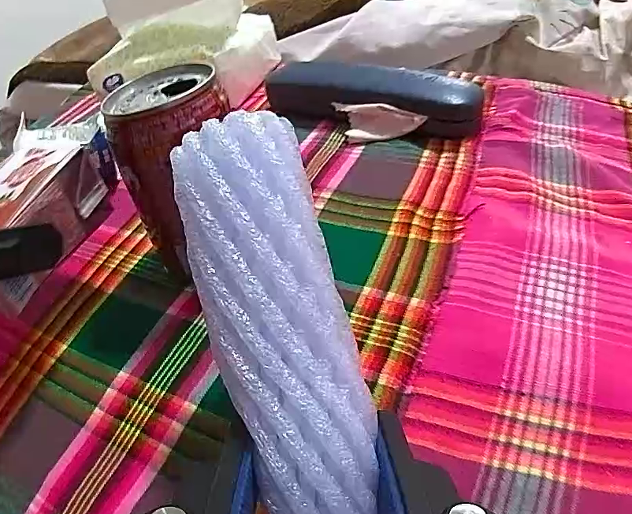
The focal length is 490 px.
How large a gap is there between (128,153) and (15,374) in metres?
0.110

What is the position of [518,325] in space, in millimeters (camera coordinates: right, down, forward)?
(75, 24, 169)

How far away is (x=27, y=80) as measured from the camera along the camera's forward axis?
2.075ft

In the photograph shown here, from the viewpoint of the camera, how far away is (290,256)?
0.337ft

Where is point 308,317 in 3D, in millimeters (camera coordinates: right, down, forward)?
(-2, 12, 99)

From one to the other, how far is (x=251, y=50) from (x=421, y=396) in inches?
11.48

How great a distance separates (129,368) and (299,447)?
0.112 metres

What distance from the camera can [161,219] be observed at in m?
0.186

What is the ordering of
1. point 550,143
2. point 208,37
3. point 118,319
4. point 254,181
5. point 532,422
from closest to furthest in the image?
point 254,181 < point 532,422 < point 118,319 < point 550,143 < point 208,37

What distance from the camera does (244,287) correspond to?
10.0 centimetres

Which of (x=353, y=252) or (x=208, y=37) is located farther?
(x=208, y=37)

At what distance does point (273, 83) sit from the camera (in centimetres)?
31.6

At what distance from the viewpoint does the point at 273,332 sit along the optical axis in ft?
0.320

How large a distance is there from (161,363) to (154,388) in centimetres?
1.1

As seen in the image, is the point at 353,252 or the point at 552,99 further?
the point at 552,99

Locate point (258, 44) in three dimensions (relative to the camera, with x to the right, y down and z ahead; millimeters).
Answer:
(-43, -166, 351)

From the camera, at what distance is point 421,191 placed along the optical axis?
238 mm

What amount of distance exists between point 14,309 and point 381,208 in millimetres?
168

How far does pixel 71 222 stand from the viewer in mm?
180

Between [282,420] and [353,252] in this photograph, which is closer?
[282,420]

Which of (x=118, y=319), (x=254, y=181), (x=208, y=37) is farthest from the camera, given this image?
(x=208, y=37)

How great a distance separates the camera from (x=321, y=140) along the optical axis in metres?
0.289
